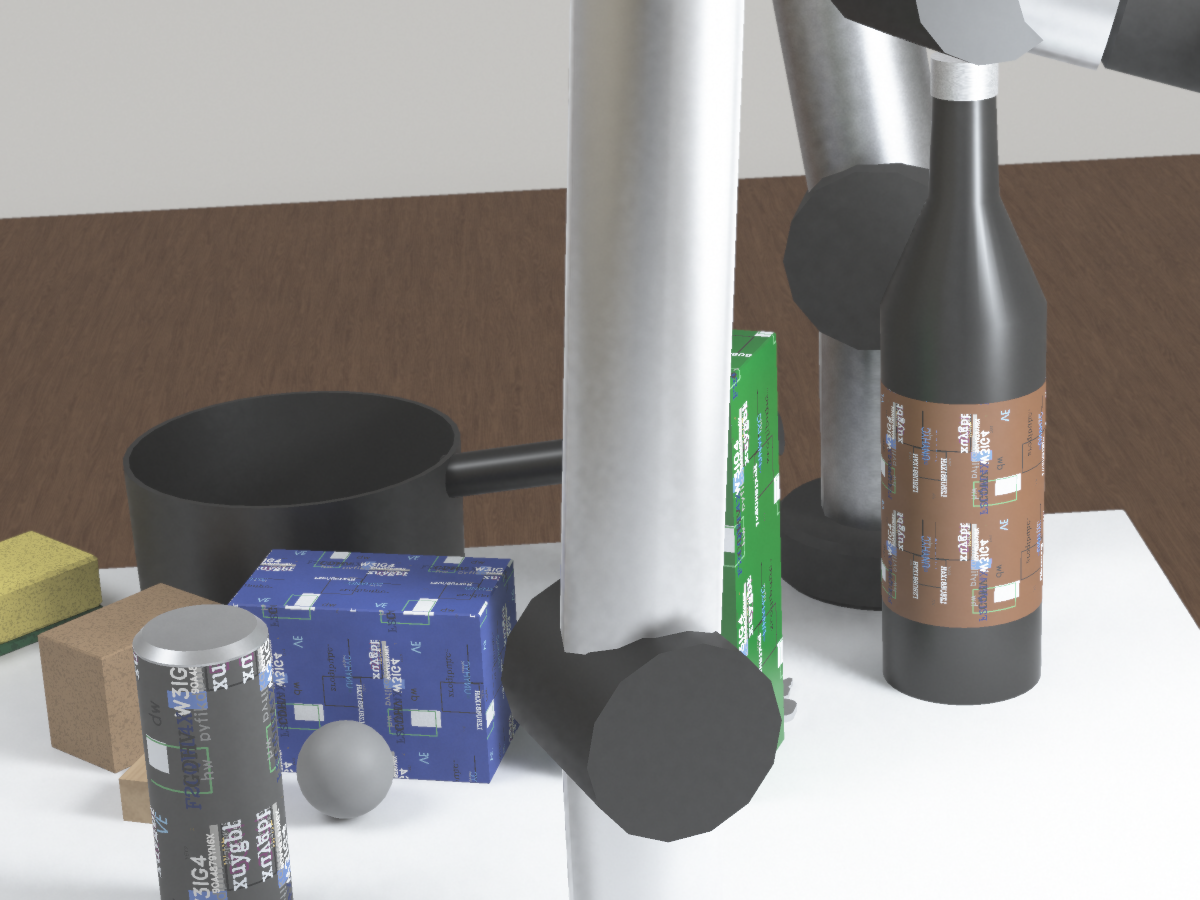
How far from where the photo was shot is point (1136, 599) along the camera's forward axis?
4.517 ft

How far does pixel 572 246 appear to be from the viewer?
90.4 cm

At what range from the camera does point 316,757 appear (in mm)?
1172

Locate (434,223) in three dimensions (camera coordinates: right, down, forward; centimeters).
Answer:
(-34.6, -47.3, 565.2)

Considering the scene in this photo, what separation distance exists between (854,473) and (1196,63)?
390 millimetres

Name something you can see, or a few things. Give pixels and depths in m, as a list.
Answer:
- box [391, 654]: 1.202 m

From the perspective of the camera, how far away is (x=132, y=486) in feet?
4.368

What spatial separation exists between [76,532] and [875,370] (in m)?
2.896

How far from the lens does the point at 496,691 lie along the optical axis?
1.222m

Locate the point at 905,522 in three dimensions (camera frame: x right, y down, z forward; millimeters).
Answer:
(142, 34, 1253)

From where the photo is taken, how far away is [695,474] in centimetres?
91.8

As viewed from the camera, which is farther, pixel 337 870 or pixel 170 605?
pixel 170 605

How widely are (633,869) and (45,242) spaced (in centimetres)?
485.8

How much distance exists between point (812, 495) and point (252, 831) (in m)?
0.462

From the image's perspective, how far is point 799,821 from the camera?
46.10 inches

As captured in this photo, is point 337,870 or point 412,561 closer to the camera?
point 337,870

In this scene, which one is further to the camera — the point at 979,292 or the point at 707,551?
the point at 979,292

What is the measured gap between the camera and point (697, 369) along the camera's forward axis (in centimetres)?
90.5
